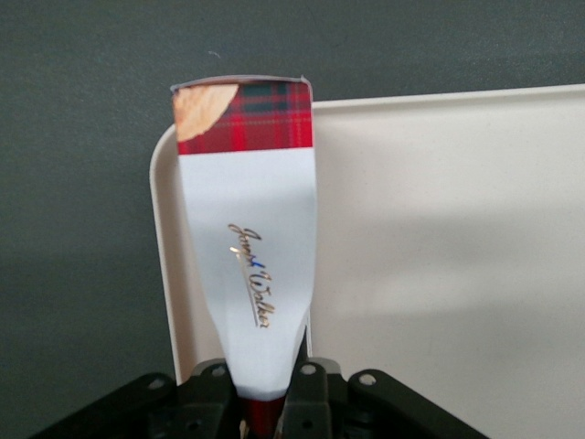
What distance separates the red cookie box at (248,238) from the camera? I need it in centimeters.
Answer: I'd estimate 10.1 cm.
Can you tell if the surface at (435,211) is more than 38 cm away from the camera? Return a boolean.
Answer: false
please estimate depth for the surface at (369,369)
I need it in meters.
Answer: Looks like 0.111 m.
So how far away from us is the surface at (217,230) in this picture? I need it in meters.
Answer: It's about 0.100 m away.
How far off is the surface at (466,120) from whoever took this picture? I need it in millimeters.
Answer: 197 mm.
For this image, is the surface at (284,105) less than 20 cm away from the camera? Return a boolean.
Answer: true
